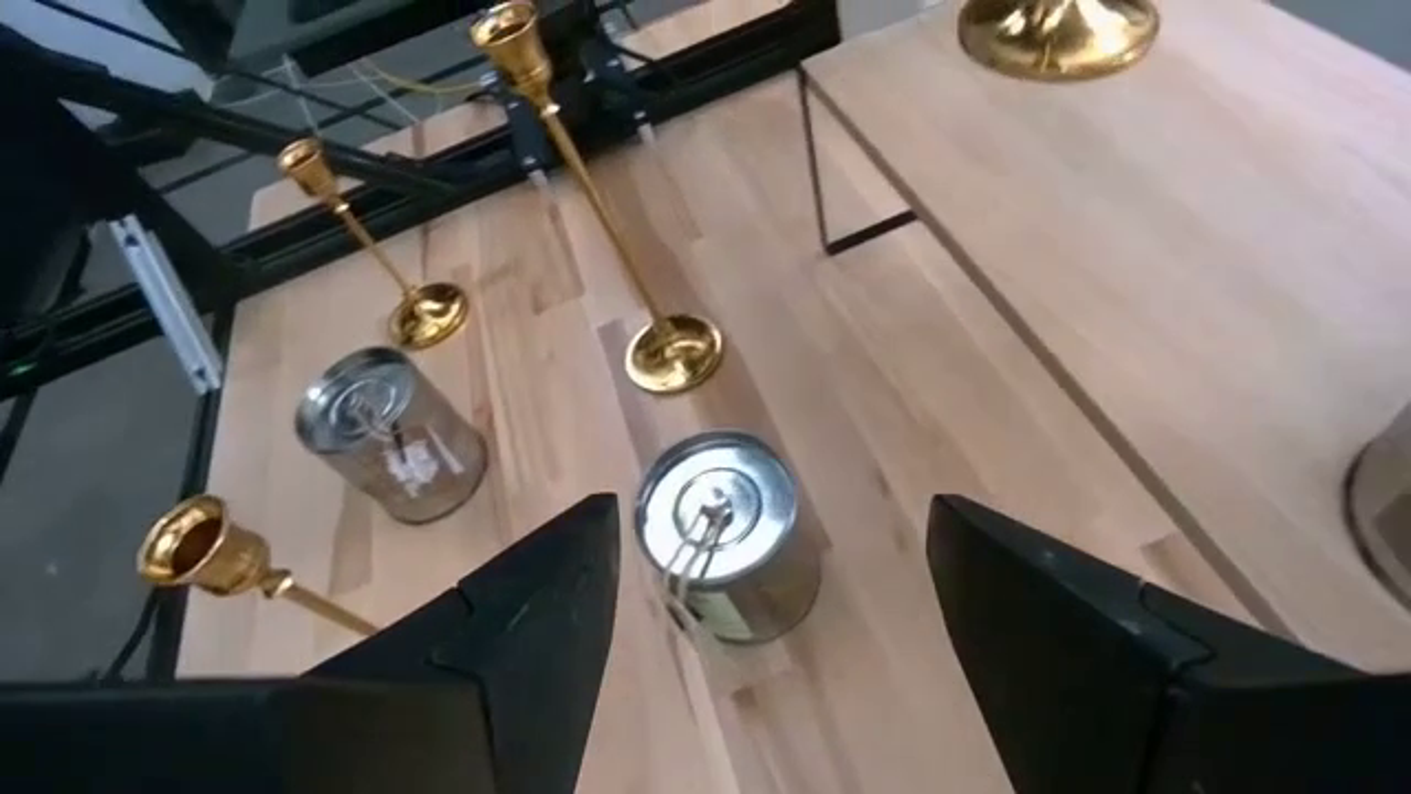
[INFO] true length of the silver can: 11.1 cm
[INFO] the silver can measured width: 6.9 cm
